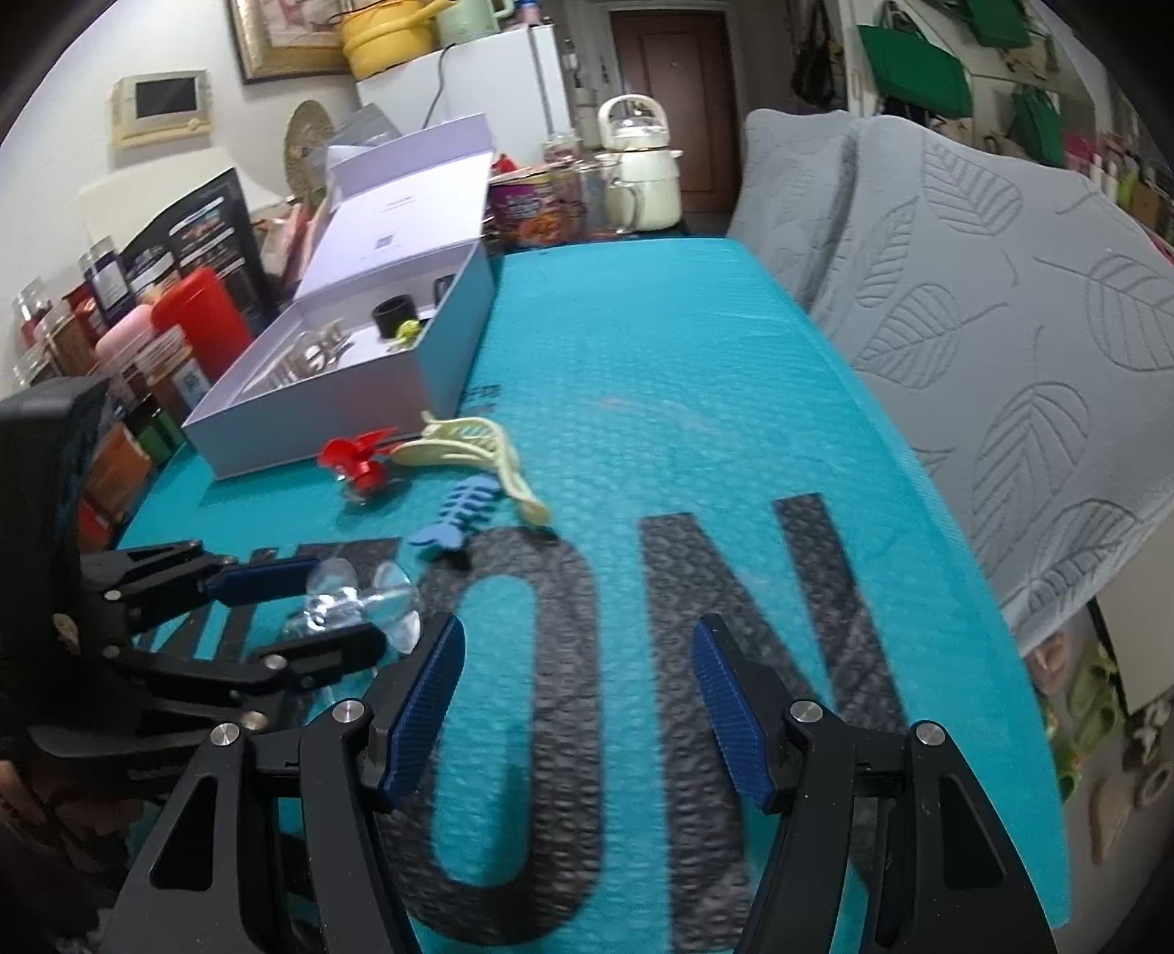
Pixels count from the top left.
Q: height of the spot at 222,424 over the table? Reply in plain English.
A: The spot at 222,424 is 4.9 cm above the table.
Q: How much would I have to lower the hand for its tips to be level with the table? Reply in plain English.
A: The fingertips are 3.4 cm off the table.
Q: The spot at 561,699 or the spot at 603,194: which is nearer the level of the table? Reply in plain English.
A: Of the spot at 561,699 and the spot at 603,194, the spot at 561,699 is lower.
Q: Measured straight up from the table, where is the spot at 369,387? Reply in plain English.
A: Relative to the table, the height of the spot at 369,387 is 4.1 cm.
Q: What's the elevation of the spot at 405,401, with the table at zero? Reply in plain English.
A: Measured up from the table, the spot at 405,401 is at 2.6 cm.
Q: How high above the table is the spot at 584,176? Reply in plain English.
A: Measured up from the table, the spot at 584,176 is at 8.3 cm.
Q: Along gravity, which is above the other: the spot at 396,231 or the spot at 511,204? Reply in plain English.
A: Of the spot at 396,231 and the spot at 511,204, the spot at 396,231 is higher.
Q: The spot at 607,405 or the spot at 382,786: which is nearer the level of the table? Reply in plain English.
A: The one that's lower is the spot at 607,405.
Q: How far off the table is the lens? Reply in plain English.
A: The lens's height over the table is 15.4 cm.
